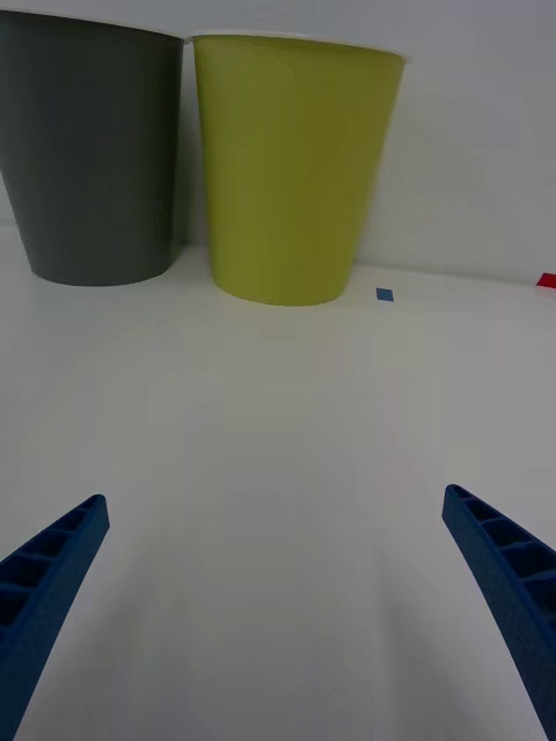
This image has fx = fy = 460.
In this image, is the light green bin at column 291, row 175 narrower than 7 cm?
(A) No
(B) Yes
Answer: A
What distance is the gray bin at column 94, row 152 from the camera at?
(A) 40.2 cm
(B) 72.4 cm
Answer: A
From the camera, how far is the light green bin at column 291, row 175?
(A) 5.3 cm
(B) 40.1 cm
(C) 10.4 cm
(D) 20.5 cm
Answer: B
